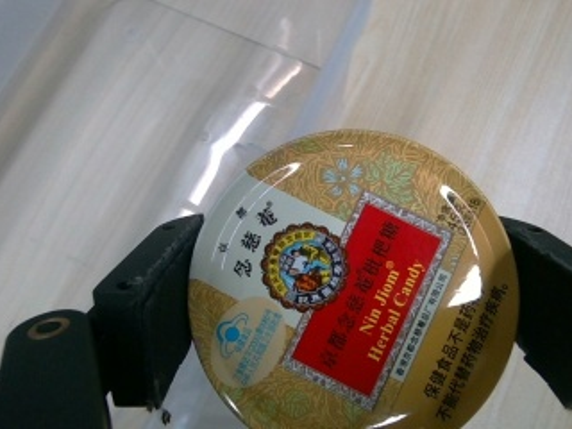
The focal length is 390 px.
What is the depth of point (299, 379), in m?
0.08
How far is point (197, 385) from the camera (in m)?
0.21
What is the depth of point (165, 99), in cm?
24.5
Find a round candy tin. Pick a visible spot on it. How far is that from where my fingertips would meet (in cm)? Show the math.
Where the fingertips would meet: pixel (344, 240), depth ≈ 11.4 cm
Round candy tin: pixel (354, 290), depth ≈ 7.9 cm
Ahead = object depth − fingertip depth = 7.9 − 11.4 = -3.5 cm
Right of the fingertips ≈ -0.1 cm
Down from the fingertips ≈ 0.8 cm
Distance = √(ahead² + right² + down²) = √((-3.5)² + (-0.1)² + 0.8²) = 3.6 cm
